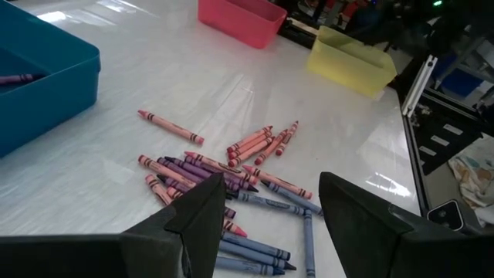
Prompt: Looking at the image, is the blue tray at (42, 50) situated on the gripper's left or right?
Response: Going by the photo, left.

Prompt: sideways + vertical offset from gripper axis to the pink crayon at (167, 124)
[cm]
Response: The alignment correction needed for the pink crayon at (167, 124) in the end effector's frame is 11.5cm to the left and 3.2cm down.

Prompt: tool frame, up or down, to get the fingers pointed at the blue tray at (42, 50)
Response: To aim directly at the blue tray at (42, 50), the end effector must shift, in its own frame, up.

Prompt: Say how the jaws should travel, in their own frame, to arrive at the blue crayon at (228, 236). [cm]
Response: The gripper should go 2.9cm to the left, 10.9cm down and 9.4cm forward.

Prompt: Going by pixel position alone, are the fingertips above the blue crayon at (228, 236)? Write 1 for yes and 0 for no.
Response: 1.

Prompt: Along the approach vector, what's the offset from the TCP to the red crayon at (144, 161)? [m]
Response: Looks like 0.152m.

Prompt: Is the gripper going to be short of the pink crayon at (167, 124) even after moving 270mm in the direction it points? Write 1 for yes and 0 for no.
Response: 0

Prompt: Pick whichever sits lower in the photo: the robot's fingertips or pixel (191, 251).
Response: In the photo, pixel (191, 251) appears lower than the robot's fingertips.

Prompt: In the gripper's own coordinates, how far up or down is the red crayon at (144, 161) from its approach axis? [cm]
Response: For the arm to point straight at the red crayon at (144, 161), its up/down shift in the gripper's own frame is 5.7cm down.

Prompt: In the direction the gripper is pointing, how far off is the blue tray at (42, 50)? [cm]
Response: 23.1cm or so.

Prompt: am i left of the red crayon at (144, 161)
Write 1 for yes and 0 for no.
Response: 0

